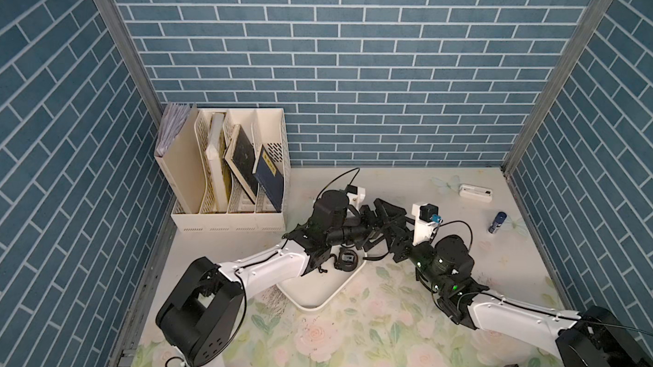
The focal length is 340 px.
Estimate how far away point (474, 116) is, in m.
1.110
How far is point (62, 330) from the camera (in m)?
0.705
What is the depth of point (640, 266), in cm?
73.5
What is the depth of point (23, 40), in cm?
62.0
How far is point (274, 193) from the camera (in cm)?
105.6
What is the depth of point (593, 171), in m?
0.868
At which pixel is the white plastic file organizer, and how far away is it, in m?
(245, 159), 1.044 m
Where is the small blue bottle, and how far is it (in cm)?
(501, 217), 99.2 cm
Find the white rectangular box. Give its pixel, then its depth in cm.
(485, 194), 113.9 cm
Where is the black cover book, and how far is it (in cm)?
(239, 156), 101.3 cm
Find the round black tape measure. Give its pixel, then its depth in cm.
(346, 259), 95.8 cm
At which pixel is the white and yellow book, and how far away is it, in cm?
(215, 152), 89.6 cm
